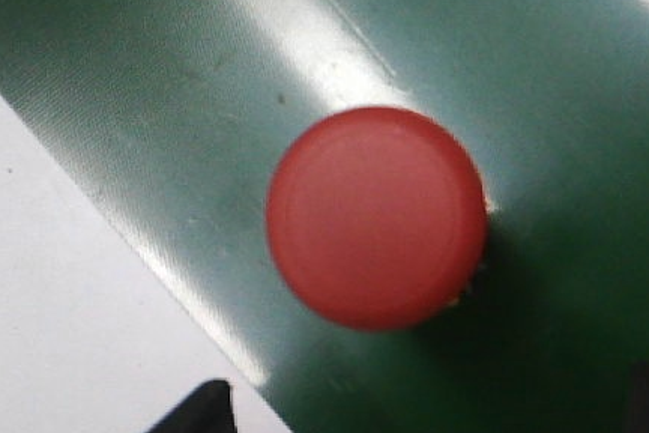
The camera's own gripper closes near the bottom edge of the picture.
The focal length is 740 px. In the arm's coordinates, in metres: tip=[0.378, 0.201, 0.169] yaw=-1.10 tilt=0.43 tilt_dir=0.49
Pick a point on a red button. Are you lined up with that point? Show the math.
Red button: at (374, 203)
Going straight down, the gripper lands at: (444, 370)
Offset right in the image ≈ -0.010 m
Offset up in the image ≈ 0.034 m
Image right, in the arm's axes = (cos(yaw), sin(yaw)) = (cos(-1.10), sin(-1.10)) = (0.454, -0.891)
Image up, in the arm's axes = (-sin(yaw), cos(yaw)) = (0.891, 0.454)
Move = offset right * image right + offset up * image up = -0.010 * (0.454, -0.891) + 0.034 * (0.891, 0.454) = (0.026, 0.024) m
Target = tip + move = (0.378, 0.201) + (0.026, 0.024) = (0.404, 0.225) m
Length of the move = sqrt(0.026^2 + 0.024^2) = 0.035 m
Lined up (within 0.02 m)? 0.035 >= 0.02, so no
